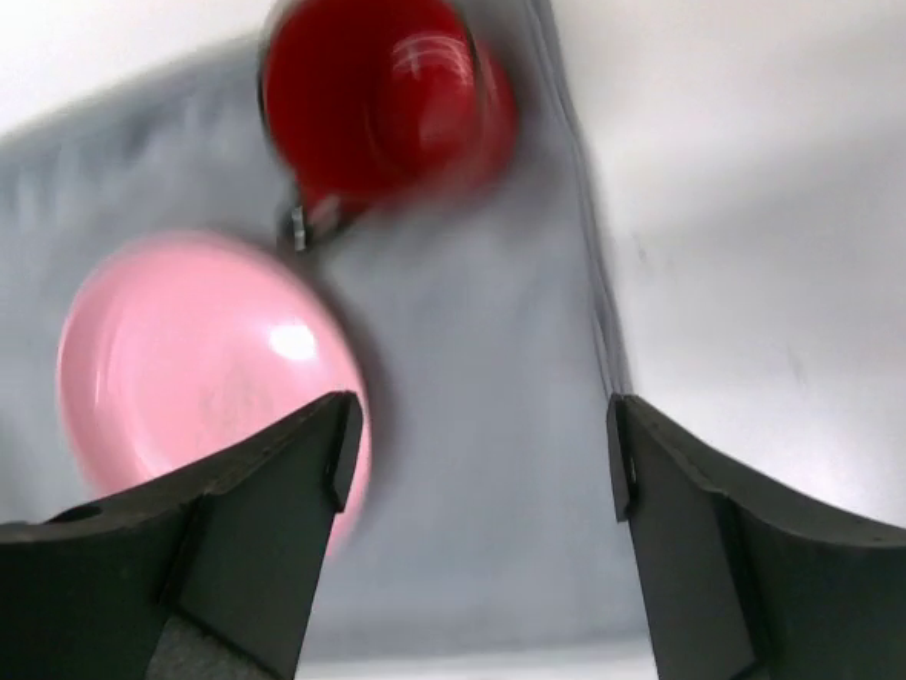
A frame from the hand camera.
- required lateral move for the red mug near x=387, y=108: Left.
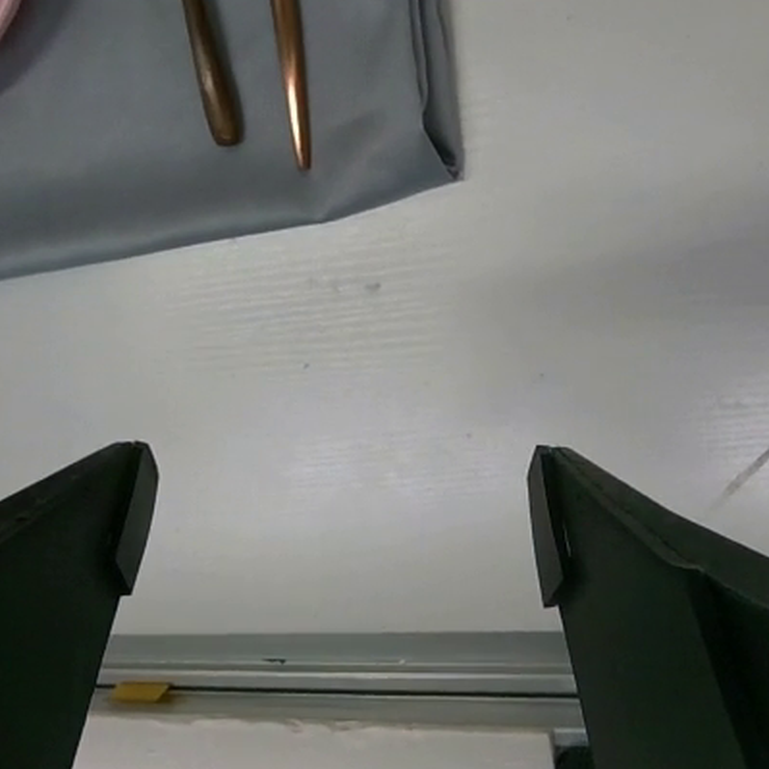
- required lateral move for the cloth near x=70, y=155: Left.
